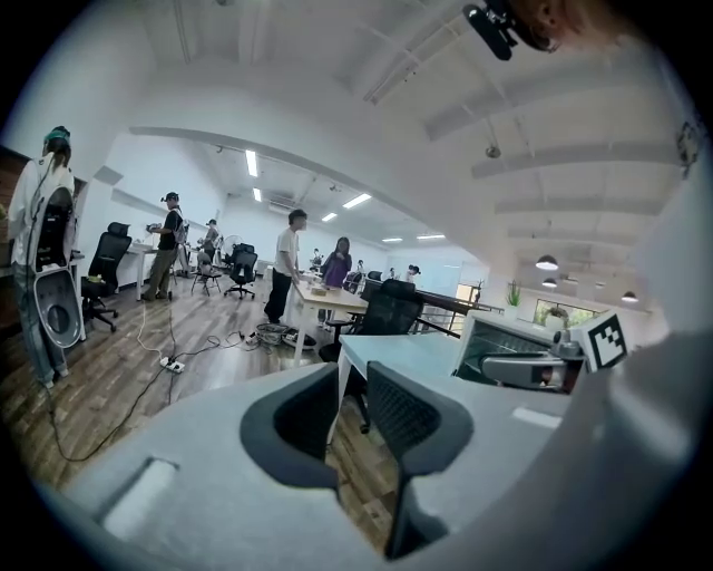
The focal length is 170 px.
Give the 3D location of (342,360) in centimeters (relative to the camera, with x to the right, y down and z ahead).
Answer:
(-5.8, 36.9, 73.1)

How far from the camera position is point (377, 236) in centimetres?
519.6

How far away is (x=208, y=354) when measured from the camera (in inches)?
48.58

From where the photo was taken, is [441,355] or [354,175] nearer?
[441,355]

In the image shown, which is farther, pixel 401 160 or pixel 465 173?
pixel 465 173

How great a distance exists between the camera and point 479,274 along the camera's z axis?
4.444 m

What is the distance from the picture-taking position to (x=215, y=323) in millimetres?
1797

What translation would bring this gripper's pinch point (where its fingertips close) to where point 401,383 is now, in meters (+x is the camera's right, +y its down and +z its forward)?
(0.015, -0.004, -0.037)

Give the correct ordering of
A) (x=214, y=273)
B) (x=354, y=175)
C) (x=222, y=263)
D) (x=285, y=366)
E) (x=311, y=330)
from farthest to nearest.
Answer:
(x=222, y=263)
(x=214, y=273)
(x=311, y=330)
(x=354, y=175)
(x=285, y=366)

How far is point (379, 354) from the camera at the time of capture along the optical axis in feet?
2.153

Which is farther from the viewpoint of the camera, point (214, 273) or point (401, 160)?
point (214, 273)

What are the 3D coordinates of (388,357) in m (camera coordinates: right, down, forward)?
(0.135, 0.313, 0.645)

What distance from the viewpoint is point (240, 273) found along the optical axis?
296.0 centimetres

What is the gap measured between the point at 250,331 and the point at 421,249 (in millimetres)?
5181

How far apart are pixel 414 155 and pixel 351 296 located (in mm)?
2308

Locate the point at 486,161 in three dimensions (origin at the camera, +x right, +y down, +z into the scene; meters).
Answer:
(2.380, -2.184, 2.184)

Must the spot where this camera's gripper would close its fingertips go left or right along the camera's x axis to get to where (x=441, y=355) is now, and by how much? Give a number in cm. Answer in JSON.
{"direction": "right", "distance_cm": 42.9}

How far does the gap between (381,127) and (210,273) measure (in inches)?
162.65

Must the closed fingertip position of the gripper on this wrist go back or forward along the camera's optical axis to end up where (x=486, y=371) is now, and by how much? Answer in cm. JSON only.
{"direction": "forward", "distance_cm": 5.7}

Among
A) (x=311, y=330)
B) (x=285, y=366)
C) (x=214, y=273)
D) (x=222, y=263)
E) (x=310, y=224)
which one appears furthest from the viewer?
(x=310, y=224)

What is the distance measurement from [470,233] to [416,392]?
13.949 ft

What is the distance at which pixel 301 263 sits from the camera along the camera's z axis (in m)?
4.875

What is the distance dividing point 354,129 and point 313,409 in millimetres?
2505

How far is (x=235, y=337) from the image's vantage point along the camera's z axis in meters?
1.697

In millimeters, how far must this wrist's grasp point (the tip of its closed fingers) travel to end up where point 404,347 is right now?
773

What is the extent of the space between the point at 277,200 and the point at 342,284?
370.0cm

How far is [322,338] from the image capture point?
2.313 m
